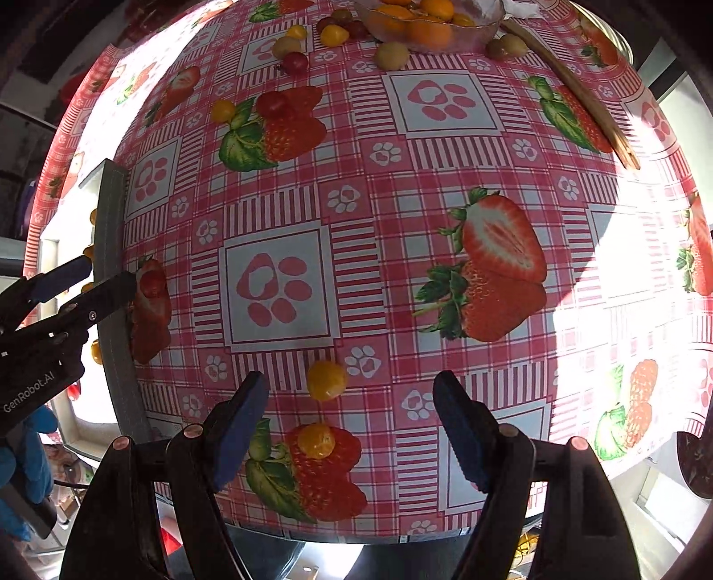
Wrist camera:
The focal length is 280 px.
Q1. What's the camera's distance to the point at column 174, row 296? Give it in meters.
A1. 0.171 meters.

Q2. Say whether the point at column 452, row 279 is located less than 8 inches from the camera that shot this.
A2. Yes.

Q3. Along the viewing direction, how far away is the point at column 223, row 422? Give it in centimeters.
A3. 7.6 centimeters.

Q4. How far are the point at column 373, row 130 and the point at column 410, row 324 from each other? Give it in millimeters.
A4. 124 millimeters.

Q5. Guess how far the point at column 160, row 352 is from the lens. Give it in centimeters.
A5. 17.2 centimeters.

